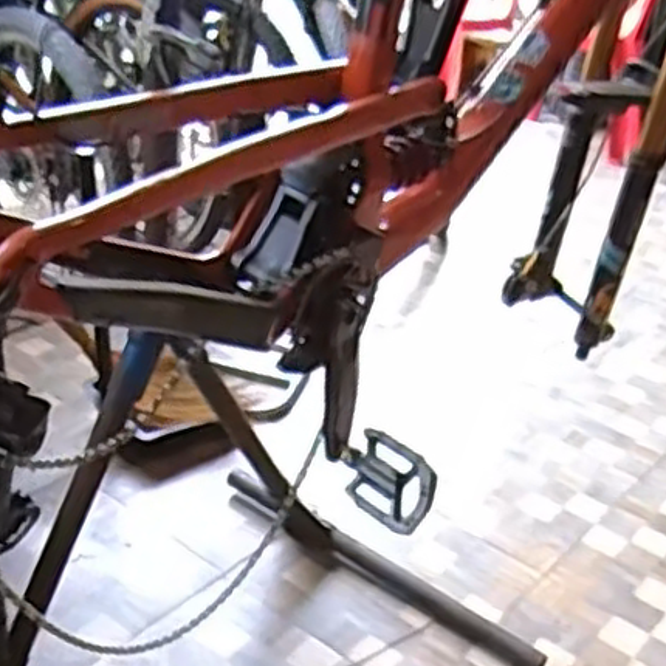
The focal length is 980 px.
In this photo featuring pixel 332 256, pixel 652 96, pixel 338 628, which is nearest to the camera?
pixel 332 256

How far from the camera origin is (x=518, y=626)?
161.8cm

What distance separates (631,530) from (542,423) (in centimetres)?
31.5

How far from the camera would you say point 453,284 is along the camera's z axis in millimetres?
2905

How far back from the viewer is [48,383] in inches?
84.03

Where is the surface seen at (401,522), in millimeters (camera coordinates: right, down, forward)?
(73, 202, 1030)

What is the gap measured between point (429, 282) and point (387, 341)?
0.466 metres

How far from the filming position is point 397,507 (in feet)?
3.363

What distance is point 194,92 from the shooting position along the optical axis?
33.04 inches

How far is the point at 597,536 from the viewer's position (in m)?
1.860

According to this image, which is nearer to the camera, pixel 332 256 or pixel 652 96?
pixel 332 256

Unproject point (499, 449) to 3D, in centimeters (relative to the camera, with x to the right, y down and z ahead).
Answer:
(35.6, 25.3, 210.3)

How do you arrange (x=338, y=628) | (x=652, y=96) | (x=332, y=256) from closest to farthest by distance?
(x=332, y=256) < (x=652, y=96) < (x=338, y=628)

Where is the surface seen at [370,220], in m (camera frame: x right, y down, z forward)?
(0.037, -0.109, 0.981)

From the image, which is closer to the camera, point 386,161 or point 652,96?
point 386,161

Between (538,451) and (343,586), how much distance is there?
0.604m

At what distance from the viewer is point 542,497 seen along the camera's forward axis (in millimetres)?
1938

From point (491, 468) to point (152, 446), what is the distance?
70.2cm

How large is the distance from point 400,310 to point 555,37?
1.496 meters

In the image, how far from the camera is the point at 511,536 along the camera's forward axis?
73.04 inches

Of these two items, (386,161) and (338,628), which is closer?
(386,161)

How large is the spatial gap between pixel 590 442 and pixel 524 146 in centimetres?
103.8

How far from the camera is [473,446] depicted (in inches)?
83.40
